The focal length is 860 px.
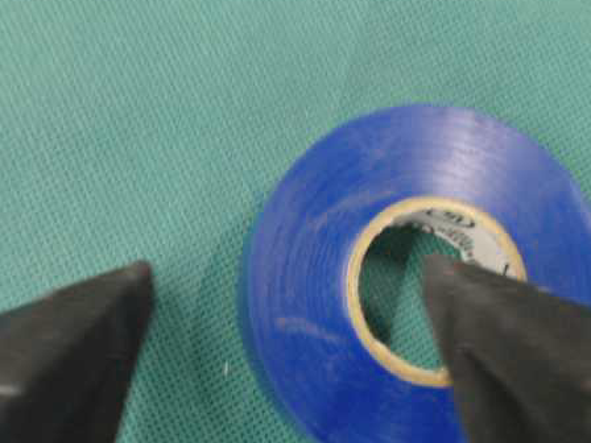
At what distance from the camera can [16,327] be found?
0.106 m

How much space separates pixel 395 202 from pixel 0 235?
7.9 cm

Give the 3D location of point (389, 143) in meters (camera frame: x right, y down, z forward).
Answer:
(0.019, -0.015, 0.170)

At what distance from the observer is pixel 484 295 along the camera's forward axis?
0.119 meters

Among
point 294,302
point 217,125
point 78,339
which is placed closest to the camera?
point 78,339

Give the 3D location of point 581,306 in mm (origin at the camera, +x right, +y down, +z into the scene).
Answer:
(37, 11, 114)

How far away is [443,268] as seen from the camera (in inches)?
5.40

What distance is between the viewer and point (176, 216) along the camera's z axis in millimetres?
178

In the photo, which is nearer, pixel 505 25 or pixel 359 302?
pixel 359 302

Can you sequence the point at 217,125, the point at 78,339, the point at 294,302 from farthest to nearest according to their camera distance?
the point at 217,125 → the point at 294,302 → the point at 78,339

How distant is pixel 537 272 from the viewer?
172mm

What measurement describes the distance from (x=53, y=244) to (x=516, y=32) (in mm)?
115

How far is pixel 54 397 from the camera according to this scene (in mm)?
99

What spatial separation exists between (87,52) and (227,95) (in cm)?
3.1

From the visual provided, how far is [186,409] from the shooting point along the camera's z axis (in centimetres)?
17.2

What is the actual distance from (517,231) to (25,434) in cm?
11.2

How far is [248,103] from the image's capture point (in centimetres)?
18.5

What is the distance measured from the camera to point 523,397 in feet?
0.339

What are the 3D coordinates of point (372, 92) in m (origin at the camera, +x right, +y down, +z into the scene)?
(0.017, -0.028, 0.191)

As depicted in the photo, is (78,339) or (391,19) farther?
(391,19)

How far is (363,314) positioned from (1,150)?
0.269 ft

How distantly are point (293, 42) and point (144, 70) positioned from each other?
0.033m
